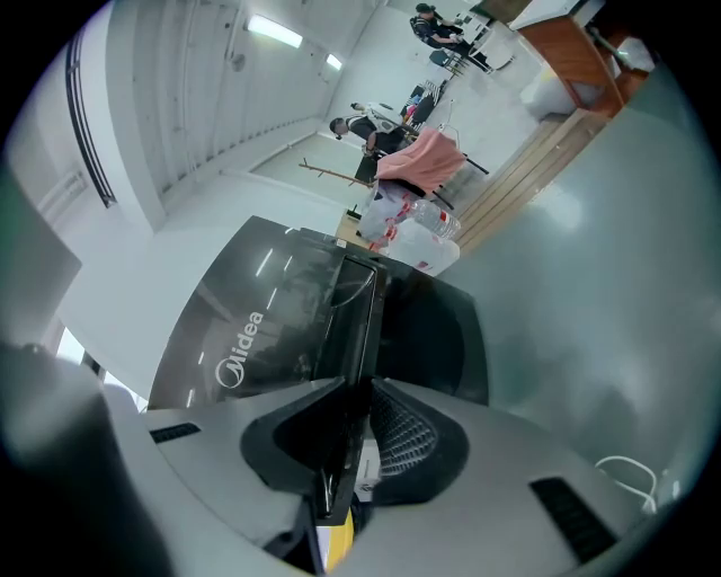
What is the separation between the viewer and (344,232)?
170.6 cm

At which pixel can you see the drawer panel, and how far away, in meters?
(359, 337), 0.119 meters

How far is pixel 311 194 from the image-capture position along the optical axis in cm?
183.8

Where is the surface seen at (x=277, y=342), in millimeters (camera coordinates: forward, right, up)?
(110, -59, -35)

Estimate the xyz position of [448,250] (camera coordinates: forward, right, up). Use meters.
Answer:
(1.018, 0.567, 0.268)

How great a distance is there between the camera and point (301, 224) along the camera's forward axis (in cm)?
160.2

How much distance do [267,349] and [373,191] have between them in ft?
5.873

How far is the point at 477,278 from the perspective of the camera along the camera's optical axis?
781 mm

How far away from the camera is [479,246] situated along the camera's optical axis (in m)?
0.850

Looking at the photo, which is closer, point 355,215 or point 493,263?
point 493,263

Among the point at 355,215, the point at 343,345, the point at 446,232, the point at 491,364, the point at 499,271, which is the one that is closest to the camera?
the point at 343,345

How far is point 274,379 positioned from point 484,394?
0.726 m

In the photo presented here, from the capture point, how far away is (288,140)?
263.5cm

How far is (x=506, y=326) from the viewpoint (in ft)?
1.789

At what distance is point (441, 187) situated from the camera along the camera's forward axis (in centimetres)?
187.6

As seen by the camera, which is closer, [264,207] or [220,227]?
[220,227]

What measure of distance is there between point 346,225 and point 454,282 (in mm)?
1278

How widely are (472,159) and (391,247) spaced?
5.204ft
